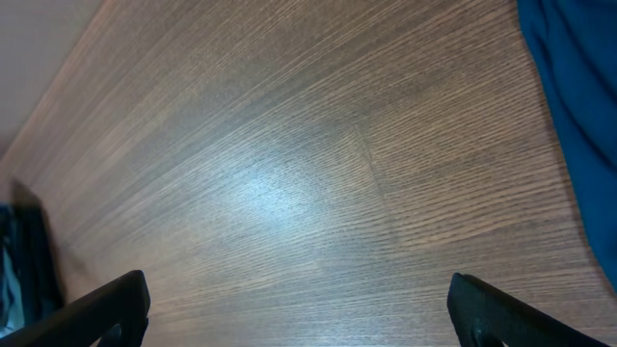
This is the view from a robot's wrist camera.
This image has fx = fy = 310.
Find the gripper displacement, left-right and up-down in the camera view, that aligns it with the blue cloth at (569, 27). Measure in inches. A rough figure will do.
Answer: Right by 5 inches, then up by 3 inches
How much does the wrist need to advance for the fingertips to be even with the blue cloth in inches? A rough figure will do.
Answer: About 4 inches
